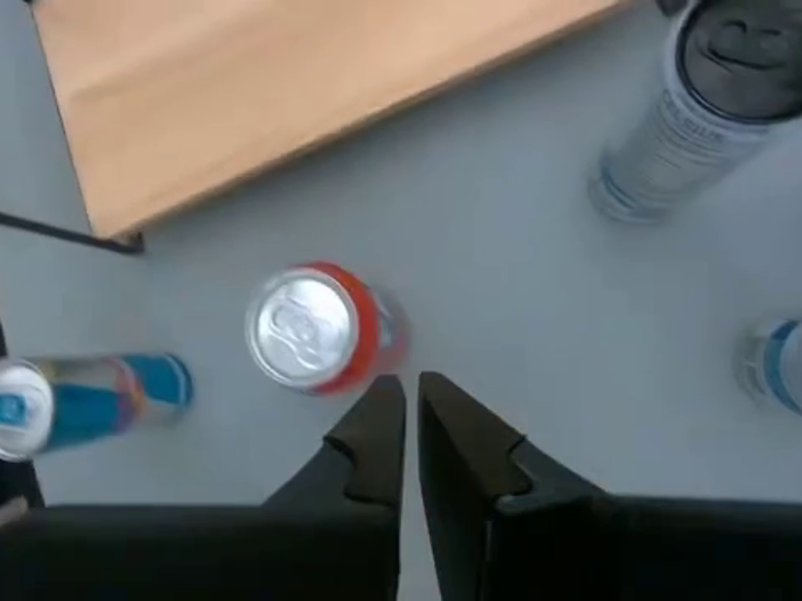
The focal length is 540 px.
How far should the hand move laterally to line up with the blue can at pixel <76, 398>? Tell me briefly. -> 15.4 cm left, approximately.
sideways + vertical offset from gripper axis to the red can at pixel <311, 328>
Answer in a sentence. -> The gripper should go 2.5 cm left and 4.2 cm down.
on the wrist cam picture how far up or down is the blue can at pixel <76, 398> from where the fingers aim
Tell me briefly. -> 9.2 cm down in the tool frame.
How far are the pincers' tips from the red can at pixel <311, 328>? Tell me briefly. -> 14.1 cm in a straight line.
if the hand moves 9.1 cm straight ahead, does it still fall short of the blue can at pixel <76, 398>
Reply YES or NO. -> YES.
